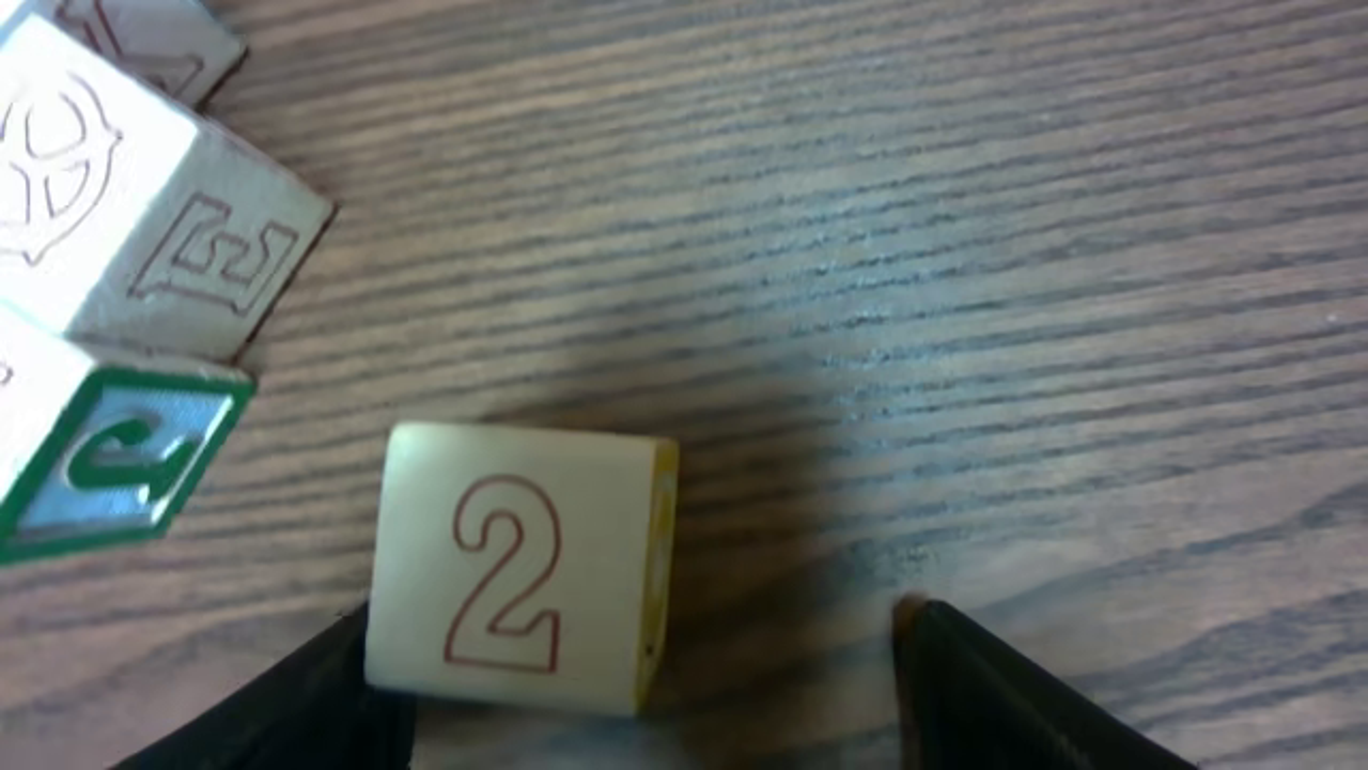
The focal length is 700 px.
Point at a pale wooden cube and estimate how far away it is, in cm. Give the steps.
Pixel: (520, 587)
Edge pixels: (509, 702), (534, 431)
Span in the image = √((534 - 509)² + (702 - 431)²) = 272 px
Real span ≈ 2.9 cm
Depth = focal length × real span / span in the image = 700 × 2.9 / 272 = 7.5 cm
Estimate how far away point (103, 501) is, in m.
0.095
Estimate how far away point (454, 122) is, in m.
0.112
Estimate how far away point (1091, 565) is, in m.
0.097
